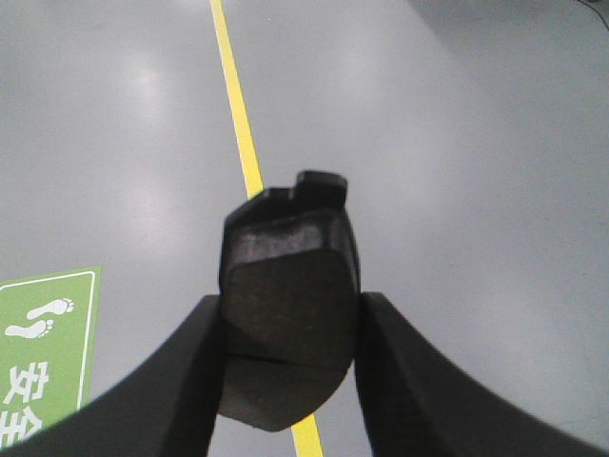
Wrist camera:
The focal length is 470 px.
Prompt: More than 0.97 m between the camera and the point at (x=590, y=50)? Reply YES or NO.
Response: YES.

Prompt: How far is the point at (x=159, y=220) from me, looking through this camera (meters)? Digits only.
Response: 1.429

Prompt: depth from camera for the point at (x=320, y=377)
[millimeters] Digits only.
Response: 122

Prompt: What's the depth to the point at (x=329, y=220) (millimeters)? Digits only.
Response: 114

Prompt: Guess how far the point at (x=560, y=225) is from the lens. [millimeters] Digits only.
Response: 1414

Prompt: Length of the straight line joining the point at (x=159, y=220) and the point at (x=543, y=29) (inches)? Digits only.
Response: 76.3

